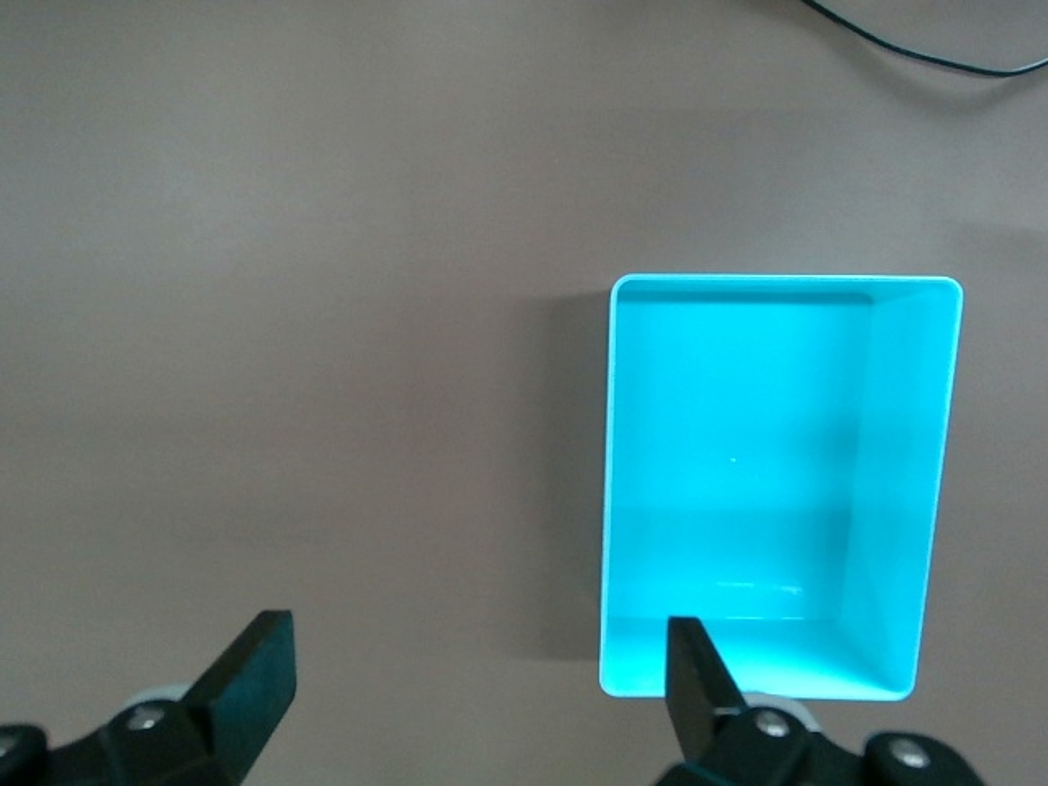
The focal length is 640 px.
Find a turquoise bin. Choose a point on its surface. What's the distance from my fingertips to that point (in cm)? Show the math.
Where the fingertips would meet: at (486, 626), depth ≈ 16.4 cm
Turquoise bin: at (780, 402), depth ≈ 54.8 cm
Forward = object depth - fingertip depth = 54.8 - 16.4 = 38.4 cm
Right of the fingertips ≈ 23.0 cm
Down from the fingertips ≈ -5.4 cm
Distance = sqrt(forward^2 + right^2 + down^2) = sqrt(38.4^2 + 23.0^2 + (-5.4)^2) = 45.1 cm
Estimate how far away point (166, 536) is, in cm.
58.0
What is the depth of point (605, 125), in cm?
51.0
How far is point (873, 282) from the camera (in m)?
0.449
